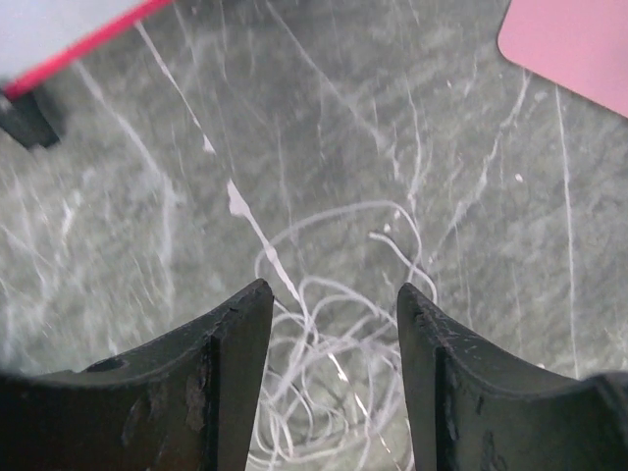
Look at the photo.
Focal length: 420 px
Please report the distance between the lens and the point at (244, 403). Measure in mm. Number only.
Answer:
111
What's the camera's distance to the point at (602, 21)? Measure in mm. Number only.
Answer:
258
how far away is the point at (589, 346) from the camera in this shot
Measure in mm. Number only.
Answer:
277
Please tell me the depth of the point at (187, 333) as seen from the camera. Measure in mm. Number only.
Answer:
97
